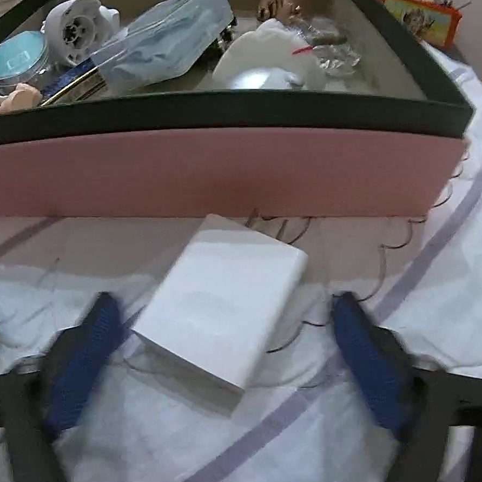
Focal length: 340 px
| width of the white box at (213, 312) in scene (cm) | 3.7 |
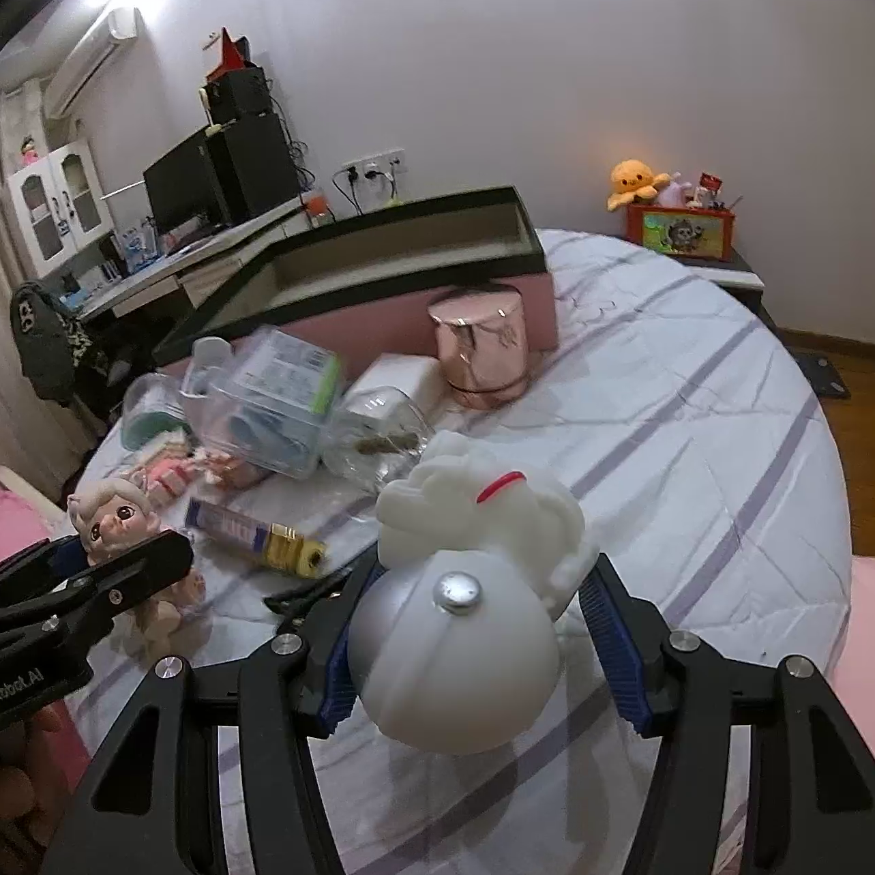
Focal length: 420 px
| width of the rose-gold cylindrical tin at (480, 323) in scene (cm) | 4.3 |
